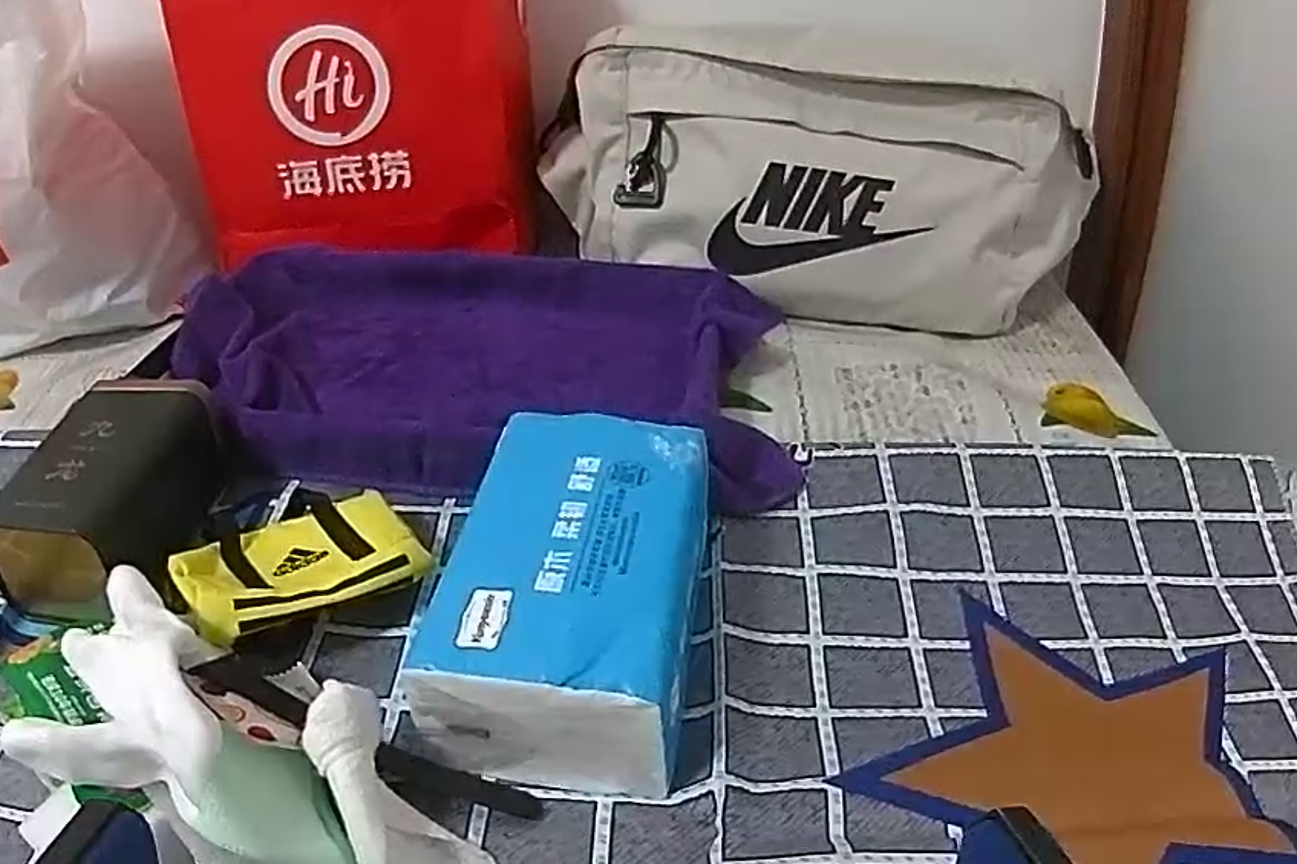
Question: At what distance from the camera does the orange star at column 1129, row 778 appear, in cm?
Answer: 30.4 centimeters.

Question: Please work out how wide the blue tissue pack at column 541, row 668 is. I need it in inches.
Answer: 3.6 inches.

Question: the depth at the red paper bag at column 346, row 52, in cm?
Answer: 54.1 centimeters.

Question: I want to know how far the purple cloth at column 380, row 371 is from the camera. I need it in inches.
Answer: 21.9 inches.

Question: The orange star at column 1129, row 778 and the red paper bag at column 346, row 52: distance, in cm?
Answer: 58.7 centimeters.

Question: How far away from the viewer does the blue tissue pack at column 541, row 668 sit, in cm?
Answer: 30.2 centimeters.

